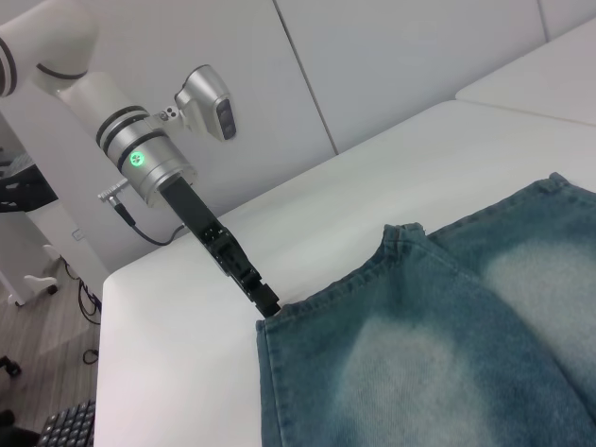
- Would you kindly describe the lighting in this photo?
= The scene is lit fairly evenly, with soft shadows and no harsh glare.
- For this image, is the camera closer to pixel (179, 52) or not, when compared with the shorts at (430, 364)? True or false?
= false
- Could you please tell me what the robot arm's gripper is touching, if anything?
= The corner of a denim garment
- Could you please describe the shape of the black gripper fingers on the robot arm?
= They are long, narrow and mostly straight.
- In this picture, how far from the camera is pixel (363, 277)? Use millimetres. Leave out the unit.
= 545
